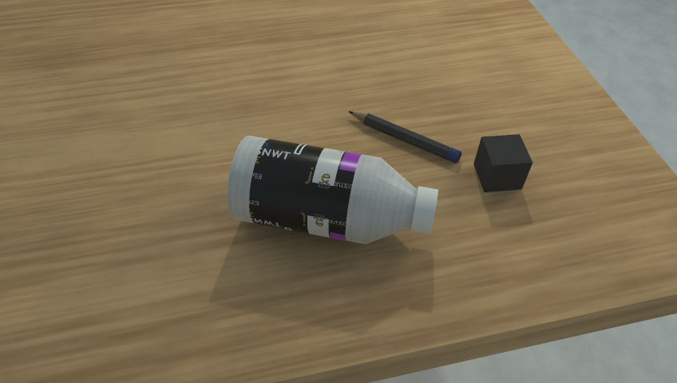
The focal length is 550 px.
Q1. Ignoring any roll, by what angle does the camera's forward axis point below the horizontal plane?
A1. roughly 49 deg

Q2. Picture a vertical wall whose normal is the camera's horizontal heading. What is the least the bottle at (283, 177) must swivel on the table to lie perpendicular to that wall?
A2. roughly 78 deg

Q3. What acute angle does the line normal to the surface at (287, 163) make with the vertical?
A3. roughly 11 deg

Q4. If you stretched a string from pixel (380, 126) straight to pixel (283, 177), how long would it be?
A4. roughly 130 mm

